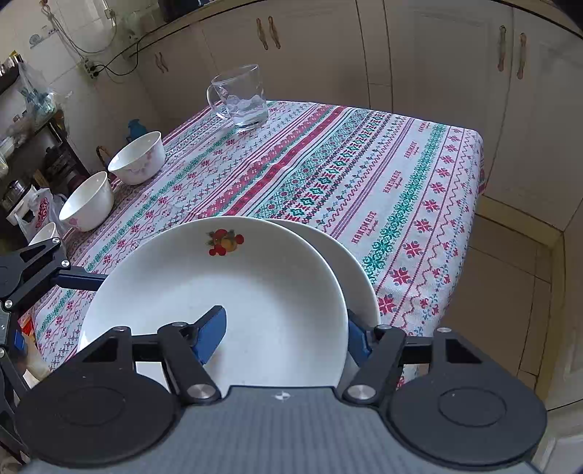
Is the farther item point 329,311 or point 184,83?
point 184,83

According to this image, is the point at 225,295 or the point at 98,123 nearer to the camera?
the point at 225,295

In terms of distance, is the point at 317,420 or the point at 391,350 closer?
the point at 317,420

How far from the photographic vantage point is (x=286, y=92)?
98.2cm

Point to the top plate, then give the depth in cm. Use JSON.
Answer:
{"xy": [218, 291], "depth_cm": 17.5}

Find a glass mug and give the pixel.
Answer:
(240, 96)

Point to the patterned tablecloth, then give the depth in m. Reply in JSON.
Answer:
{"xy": [400, 175], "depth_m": 0.265}

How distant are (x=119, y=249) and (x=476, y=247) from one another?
100.0cm

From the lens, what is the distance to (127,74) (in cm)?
132.5

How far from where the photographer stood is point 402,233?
21.9 centimetres

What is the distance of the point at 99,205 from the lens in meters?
0.341

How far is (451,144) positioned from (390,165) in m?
0.100

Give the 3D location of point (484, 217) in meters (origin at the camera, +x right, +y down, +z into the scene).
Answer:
(0.767, -0.127, 0.823)

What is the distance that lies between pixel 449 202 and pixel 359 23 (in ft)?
2.441

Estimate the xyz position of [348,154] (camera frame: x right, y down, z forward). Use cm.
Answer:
(8.0, -11.7, 30.8)

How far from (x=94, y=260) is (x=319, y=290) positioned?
1.087 ft

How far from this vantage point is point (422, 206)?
23.0cm

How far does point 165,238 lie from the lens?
0.182m

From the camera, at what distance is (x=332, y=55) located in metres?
0.736

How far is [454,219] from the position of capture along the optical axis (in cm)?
21.3
